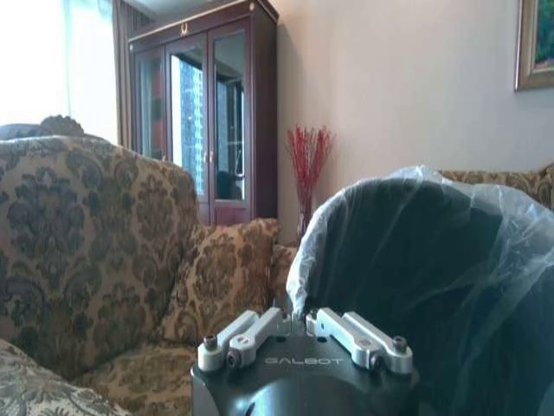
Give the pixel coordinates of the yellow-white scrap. no yellow-white scrap in view
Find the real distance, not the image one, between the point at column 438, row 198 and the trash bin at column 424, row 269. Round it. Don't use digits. five centimetres
